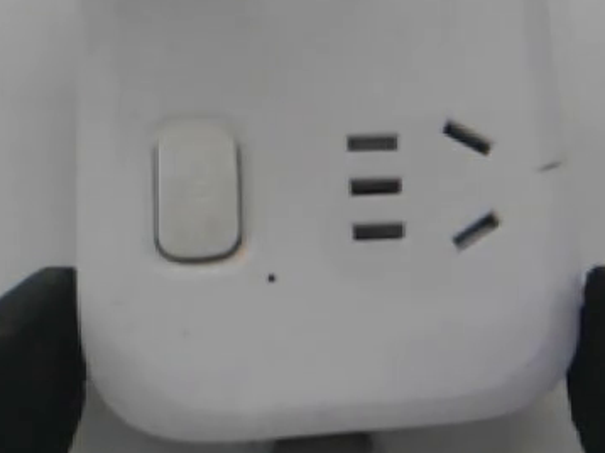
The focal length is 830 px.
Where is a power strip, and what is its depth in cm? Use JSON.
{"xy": [327, 244], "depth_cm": 11.2}
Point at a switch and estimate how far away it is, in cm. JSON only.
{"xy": [196, 164], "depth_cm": 11.2}
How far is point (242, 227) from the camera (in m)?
0.111
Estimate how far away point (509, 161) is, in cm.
12.0
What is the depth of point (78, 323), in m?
0.096
